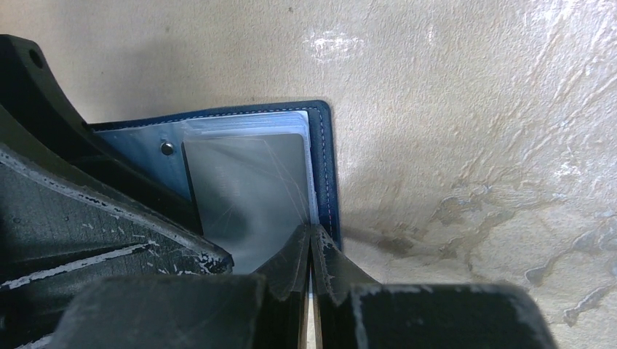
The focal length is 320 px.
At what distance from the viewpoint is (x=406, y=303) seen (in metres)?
0.032

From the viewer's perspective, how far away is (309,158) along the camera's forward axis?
13.9 centimetres

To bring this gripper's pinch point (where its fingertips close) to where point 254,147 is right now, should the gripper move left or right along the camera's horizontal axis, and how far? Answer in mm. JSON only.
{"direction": "left", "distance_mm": 26}

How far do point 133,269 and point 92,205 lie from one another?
29 millimetres

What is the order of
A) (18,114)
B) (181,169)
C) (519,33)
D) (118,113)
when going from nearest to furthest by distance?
1. (519,33)
2. (18,114)
3. (181,169)
4. (118,113)

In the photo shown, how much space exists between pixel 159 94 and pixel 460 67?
0.148 m

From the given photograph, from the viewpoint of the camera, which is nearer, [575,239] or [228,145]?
[575,239]

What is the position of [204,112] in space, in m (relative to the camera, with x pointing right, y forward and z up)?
(-0.054, 0.155, 0.033)

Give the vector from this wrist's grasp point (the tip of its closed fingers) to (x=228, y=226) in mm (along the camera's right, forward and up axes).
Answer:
(-43, 16, 1)

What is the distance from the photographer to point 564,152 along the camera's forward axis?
0.104 m

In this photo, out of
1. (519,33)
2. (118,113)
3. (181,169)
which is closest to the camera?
(519,33)

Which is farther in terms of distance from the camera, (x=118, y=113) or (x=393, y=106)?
(x=118, y=113)

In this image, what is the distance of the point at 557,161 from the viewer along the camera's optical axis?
0.106m

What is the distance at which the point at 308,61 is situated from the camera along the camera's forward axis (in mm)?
129

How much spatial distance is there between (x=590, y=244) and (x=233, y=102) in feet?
0.509

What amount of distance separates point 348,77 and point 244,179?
6.7 cm

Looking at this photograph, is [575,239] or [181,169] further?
[181,169]

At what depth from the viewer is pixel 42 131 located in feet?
0.400

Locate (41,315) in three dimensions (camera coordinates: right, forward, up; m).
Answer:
(-0.095, 0.109, -0.047)

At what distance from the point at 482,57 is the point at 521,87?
16 mm

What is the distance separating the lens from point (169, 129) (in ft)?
0.505

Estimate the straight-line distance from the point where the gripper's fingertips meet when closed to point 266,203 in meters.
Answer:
0.026

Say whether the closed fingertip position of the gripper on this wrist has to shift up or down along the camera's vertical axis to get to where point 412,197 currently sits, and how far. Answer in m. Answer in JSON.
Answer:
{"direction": "up", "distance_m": 0.018}

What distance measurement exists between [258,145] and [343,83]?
47mm

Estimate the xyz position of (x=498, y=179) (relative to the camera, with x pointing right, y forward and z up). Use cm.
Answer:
(6.8, 11.6, 0.0)

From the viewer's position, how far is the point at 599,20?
89 millimetres

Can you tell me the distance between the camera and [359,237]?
0.150m
